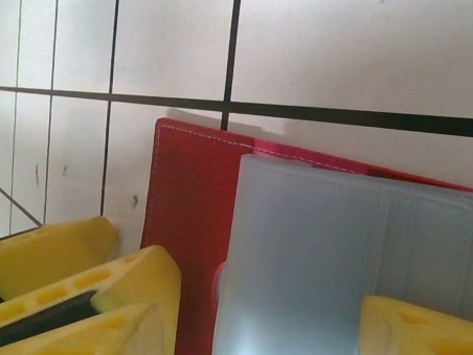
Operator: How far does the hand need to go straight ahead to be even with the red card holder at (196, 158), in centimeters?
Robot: 7.4
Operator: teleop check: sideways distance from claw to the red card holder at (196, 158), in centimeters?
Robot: left 2.3
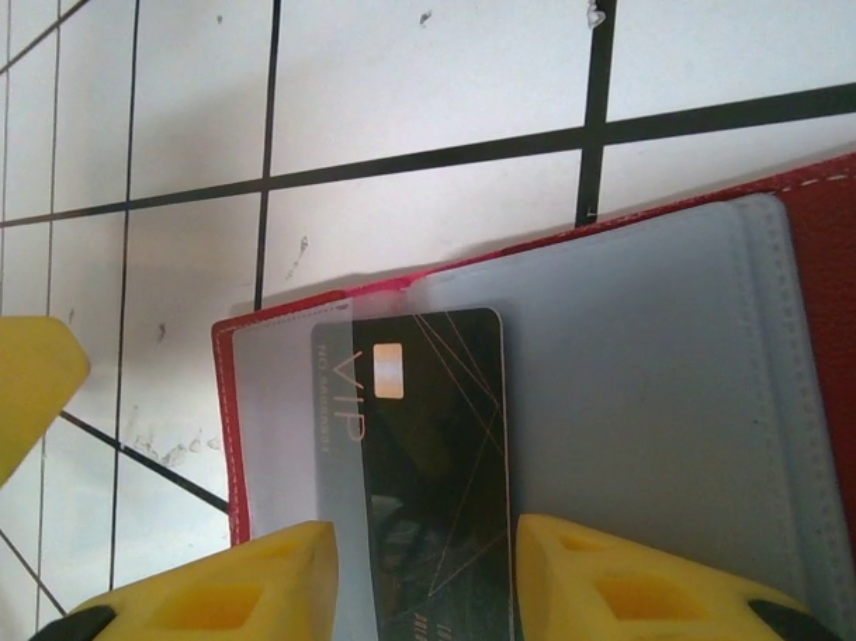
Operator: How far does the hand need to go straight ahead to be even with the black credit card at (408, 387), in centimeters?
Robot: 2.7
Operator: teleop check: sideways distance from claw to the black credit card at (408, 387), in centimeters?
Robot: left 0.3
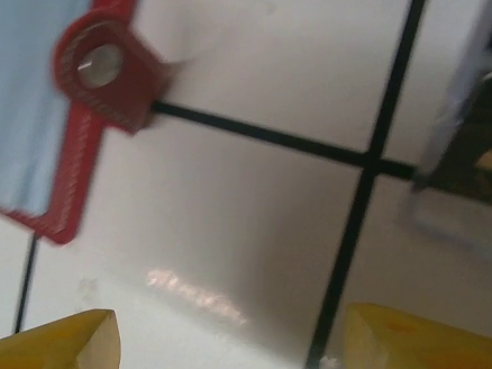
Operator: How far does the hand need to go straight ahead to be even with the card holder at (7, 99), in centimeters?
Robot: 8.2
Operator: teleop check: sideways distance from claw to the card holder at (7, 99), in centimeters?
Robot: left 7.8
